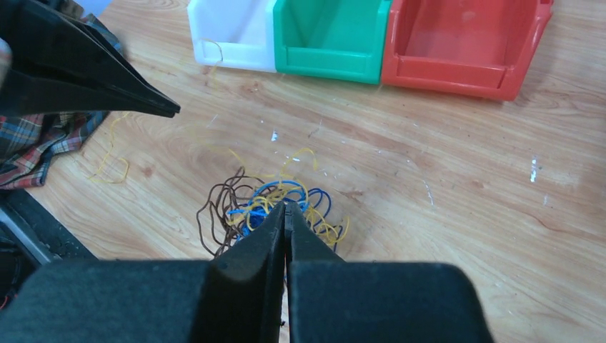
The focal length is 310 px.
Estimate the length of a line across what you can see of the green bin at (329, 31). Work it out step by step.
Real size: about 11.8 cm
Edges: (274, 41), (384, 41)
Size in pixels = 384 - 274 = 110 px
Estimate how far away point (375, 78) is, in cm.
31.0
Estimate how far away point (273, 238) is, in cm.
9.7
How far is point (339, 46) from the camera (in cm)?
37.9
